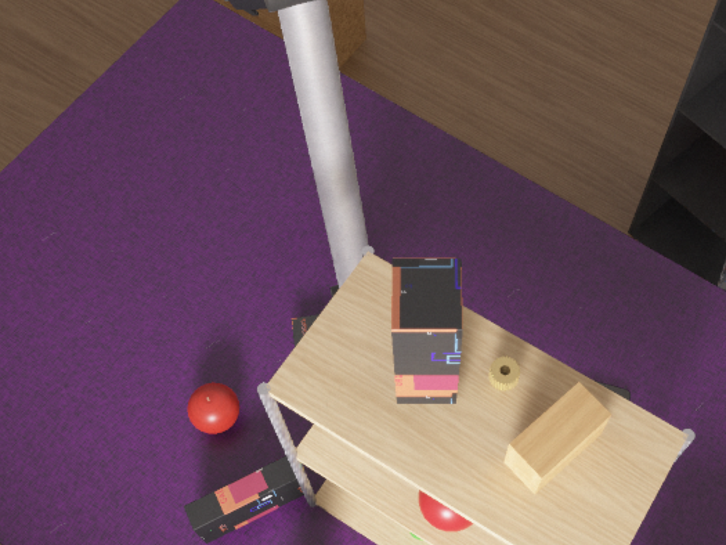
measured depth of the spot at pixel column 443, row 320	0.9 m.
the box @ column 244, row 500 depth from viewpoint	1.4 m.
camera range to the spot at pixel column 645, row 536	1.4 m.
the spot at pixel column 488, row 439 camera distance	1.0 m.
